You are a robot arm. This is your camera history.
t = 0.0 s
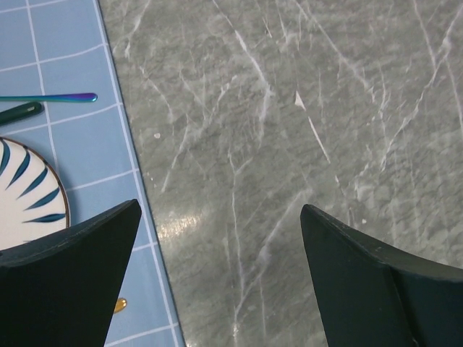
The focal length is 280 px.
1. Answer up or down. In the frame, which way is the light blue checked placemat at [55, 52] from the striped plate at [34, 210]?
Up.
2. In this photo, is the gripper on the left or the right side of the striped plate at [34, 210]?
Right.
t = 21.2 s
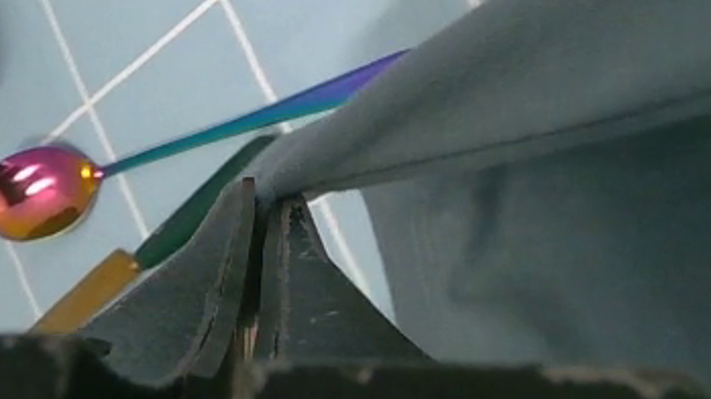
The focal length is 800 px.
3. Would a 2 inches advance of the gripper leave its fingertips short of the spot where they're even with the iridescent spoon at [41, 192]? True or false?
True.
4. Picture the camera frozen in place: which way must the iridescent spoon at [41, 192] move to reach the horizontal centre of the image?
Right.
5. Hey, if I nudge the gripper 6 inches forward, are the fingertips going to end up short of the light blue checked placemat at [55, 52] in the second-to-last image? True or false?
True.
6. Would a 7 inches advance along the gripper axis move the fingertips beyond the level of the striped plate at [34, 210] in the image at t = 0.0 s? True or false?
True.
